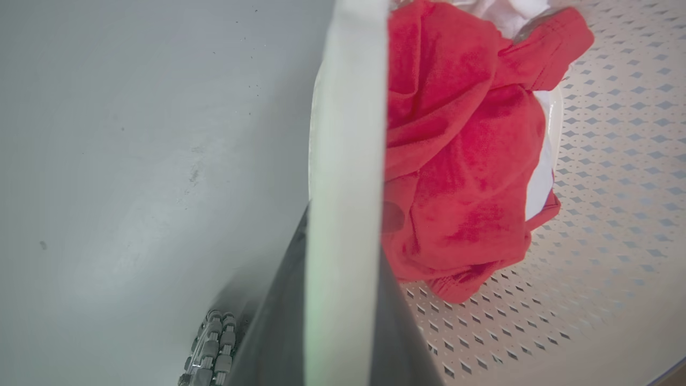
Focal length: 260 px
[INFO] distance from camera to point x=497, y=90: 7.6 in.
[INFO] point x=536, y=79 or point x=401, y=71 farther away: Point x=536, y=79.
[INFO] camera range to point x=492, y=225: 7.7 in.
